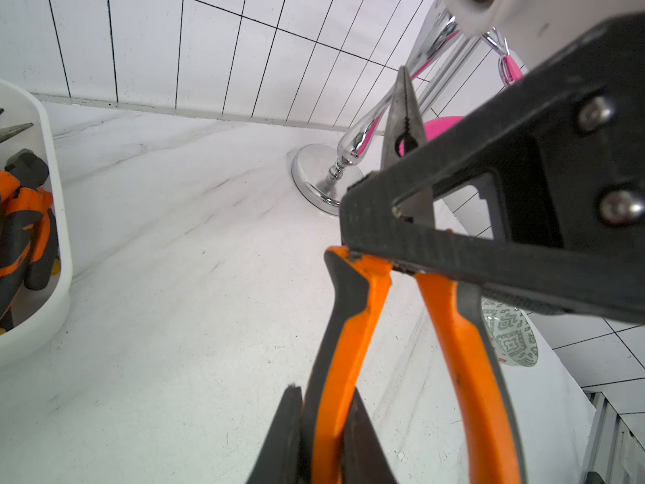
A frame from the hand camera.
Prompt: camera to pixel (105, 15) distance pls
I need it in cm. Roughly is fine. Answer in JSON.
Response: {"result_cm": 31}

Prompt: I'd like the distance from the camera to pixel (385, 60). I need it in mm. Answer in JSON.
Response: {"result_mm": 589}

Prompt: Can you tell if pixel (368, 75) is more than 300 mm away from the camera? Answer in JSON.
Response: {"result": true}

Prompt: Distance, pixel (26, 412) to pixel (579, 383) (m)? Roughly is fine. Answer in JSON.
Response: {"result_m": 0.89}

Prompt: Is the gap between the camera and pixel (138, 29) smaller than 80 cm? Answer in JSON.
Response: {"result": true}

